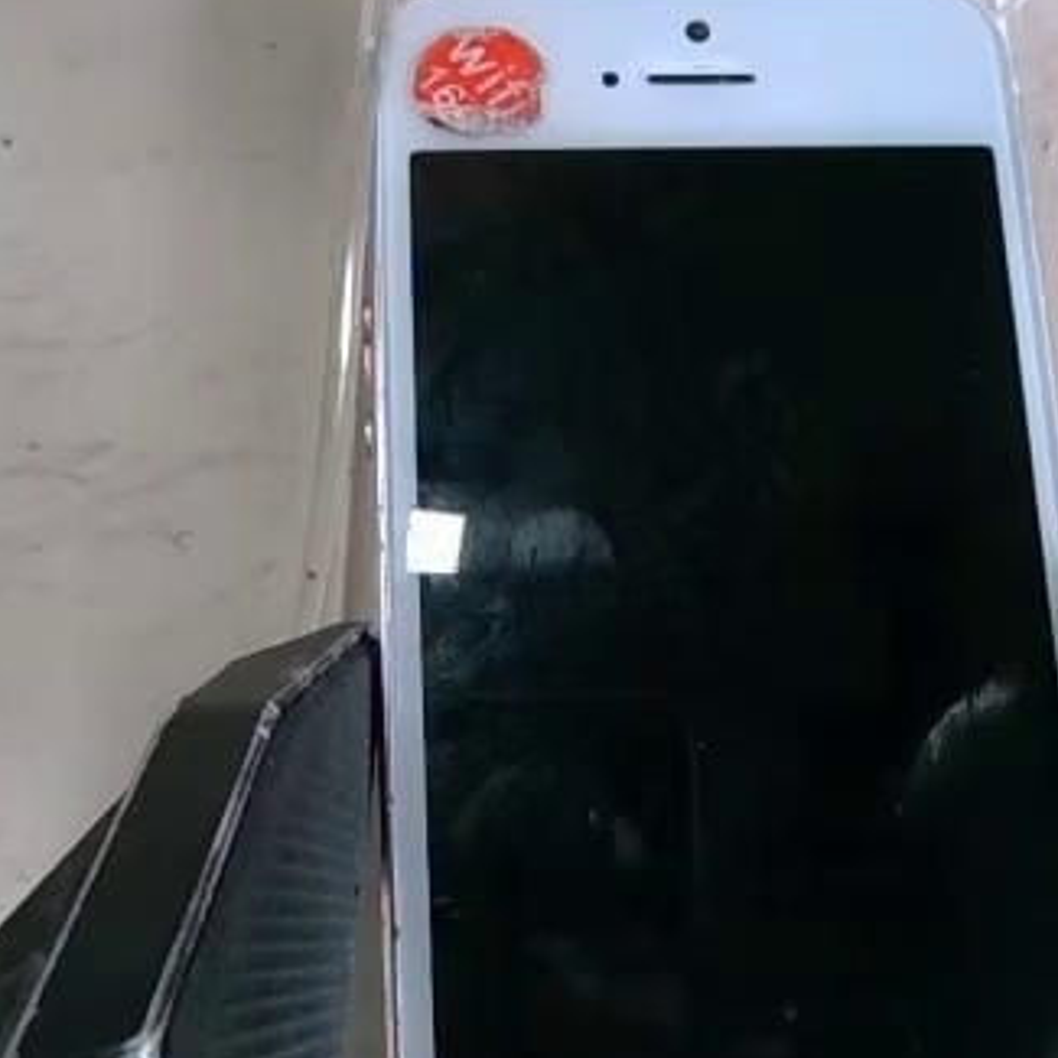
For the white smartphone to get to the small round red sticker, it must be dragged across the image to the left.
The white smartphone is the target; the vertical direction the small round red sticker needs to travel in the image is down.
